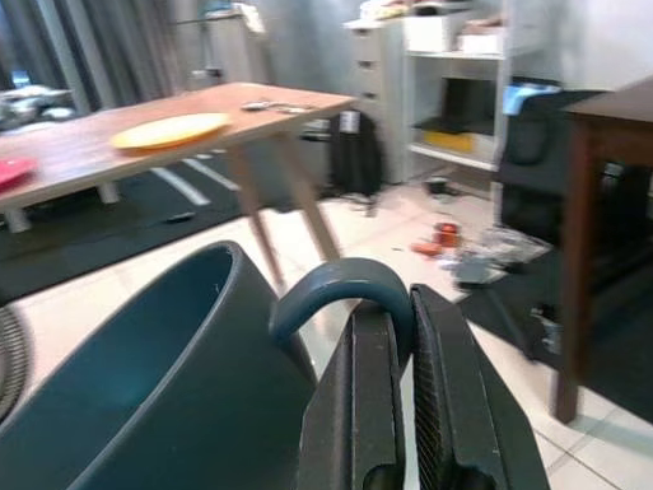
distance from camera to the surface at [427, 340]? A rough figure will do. The range from the camera to the surface at [427, 340] is 9 cm.
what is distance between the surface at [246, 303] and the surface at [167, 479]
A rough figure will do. The distance separating the surface at [246, 303] and the surface at [167, 479] is roughly 4 cm.
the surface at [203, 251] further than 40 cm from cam No.
